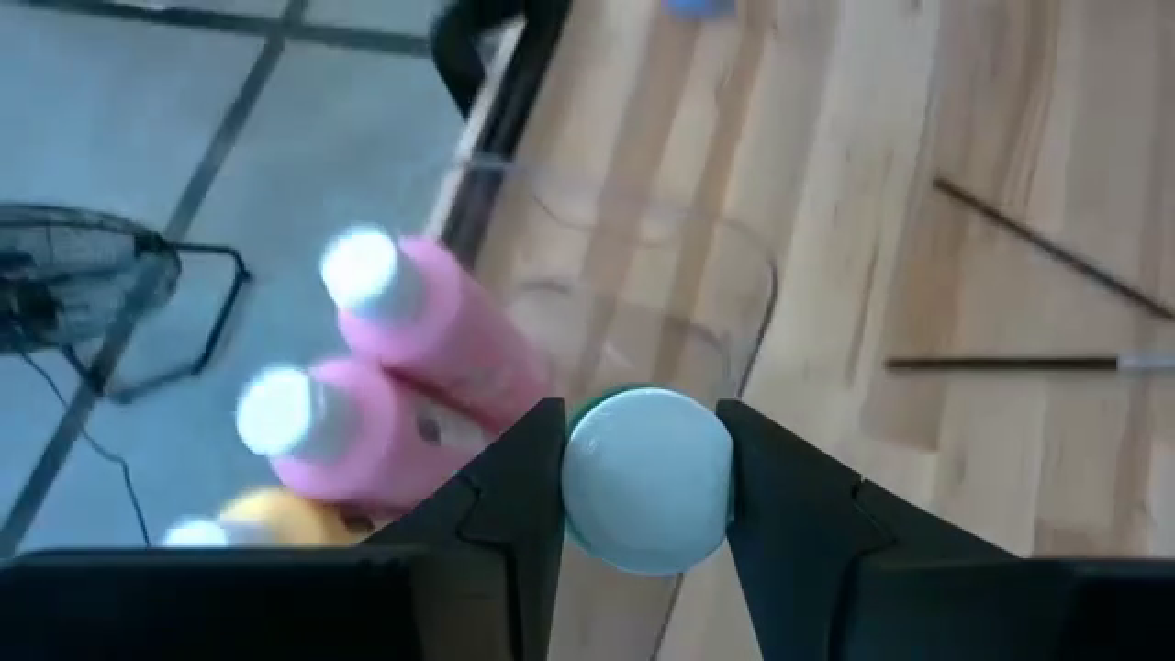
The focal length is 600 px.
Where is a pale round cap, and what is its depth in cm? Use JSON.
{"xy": [650, 448], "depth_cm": 9.0}
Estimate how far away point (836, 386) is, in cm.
31.1
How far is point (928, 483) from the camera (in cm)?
28.8
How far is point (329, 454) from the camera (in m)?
0.197
